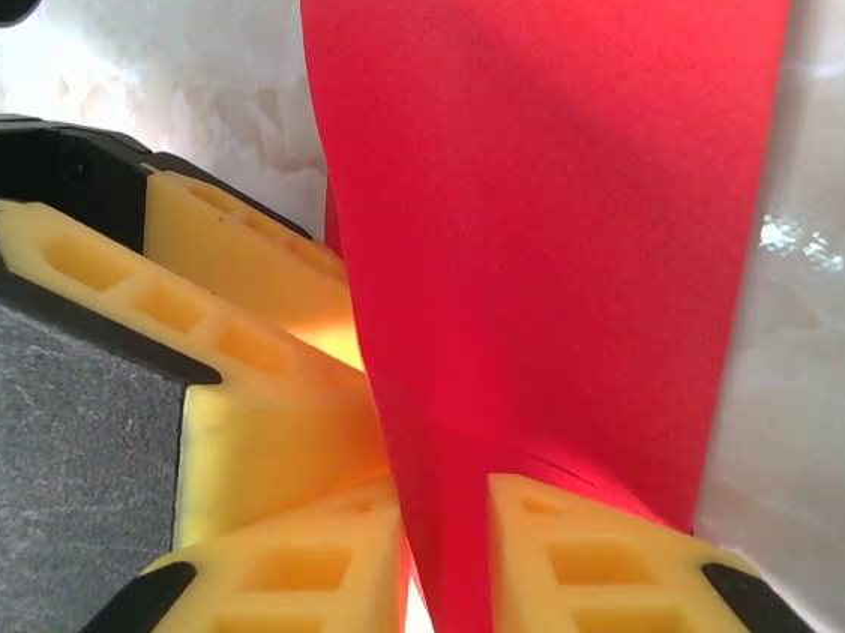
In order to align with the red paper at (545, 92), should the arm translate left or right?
right
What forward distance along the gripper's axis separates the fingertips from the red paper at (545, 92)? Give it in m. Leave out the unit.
0.038
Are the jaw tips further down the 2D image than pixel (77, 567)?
no
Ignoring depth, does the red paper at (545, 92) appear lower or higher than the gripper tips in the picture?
higher
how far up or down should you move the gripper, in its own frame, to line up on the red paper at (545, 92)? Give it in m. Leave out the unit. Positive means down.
-0.057
